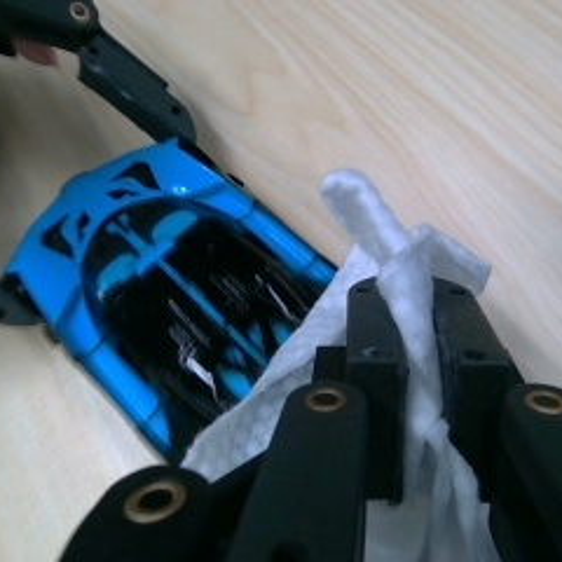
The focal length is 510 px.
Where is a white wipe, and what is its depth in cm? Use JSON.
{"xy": [434, 528], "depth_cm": 7.8}
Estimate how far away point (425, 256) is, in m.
0.098
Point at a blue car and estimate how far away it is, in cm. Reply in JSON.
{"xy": [172, 279], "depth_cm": 13.5}
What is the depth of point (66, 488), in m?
0.138
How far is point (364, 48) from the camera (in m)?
0.201
